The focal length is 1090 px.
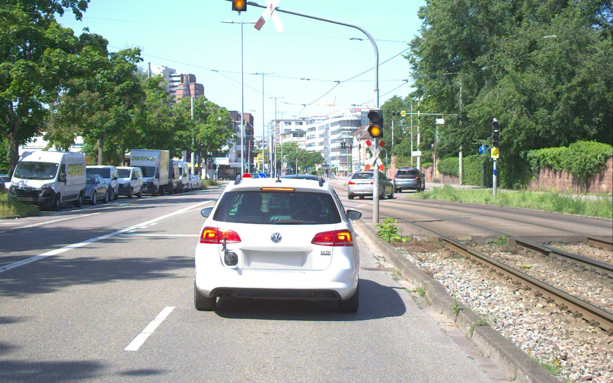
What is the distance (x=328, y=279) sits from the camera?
10.7 meters

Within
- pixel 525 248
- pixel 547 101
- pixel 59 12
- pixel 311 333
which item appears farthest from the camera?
pixel 547 101

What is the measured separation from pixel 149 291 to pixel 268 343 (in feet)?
13.8

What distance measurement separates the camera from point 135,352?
917cm

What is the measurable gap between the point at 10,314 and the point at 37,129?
42162 mm

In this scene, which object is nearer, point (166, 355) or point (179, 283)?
point (166, 355)

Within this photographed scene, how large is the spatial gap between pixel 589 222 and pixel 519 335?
19.6m

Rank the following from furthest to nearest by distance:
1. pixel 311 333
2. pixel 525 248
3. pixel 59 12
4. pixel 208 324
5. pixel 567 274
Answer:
pixel 59 12
pixel 525 248
pixel 567 274
pixel 208 324
pixel 311 333

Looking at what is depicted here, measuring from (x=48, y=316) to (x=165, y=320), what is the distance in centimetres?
126

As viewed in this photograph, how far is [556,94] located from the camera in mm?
65205

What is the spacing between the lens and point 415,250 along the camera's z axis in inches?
810

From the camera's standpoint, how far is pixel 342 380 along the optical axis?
8059mm

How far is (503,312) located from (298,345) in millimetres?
3128

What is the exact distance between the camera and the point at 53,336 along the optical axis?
9.85 m

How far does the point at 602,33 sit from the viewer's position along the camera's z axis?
66.4 m

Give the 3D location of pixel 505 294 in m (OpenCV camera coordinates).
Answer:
(2.49, 1.27, 13.68)

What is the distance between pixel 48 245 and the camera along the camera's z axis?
21.8 meters

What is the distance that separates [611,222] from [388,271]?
42.3 ft

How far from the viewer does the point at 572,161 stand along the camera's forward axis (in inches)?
2296

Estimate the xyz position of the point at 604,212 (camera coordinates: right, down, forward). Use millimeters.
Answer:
(8358, 581, 30687)

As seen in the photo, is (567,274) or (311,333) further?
(567,274)

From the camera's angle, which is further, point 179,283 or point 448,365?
point 179,283

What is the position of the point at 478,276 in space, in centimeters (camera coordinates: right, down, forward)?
(250, 122, 1591)
